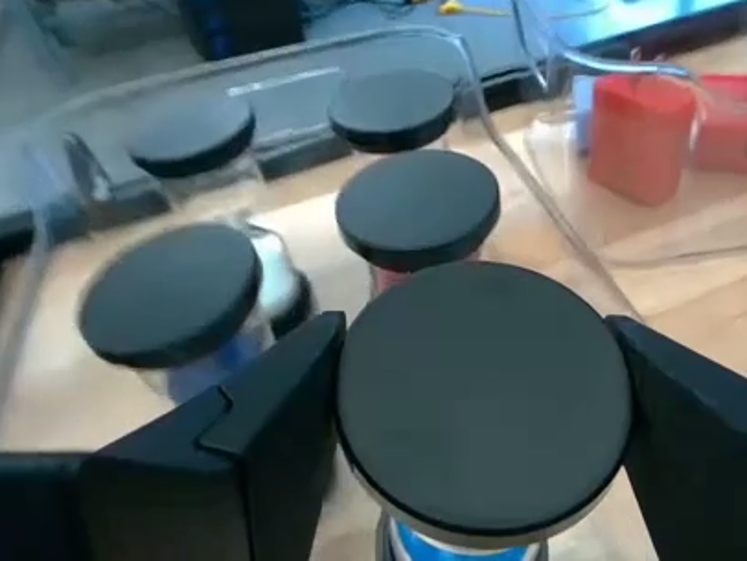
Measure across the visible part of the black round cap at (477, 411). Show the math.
Actual size ≈ 4.3 cm
Edge pixels: (337, 411), (632, 411)
Size in pixels = 632 - 337 = 295 px
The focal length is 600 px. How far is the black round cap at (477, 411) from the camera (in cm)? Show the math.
Distance = focal length · actual size / size in pixels = 600 · 4.3 / 295 = 8.7 cm
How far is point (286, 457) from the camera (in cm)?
7.2
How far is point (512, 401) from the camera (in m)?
0.087
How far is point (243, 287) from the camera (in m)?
0.147
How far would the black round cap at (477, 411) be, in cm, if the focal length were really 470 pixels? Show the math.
Distance = focal length · actual size / size in pixels = 470 · 4.3 / 295 = 6.9 cm
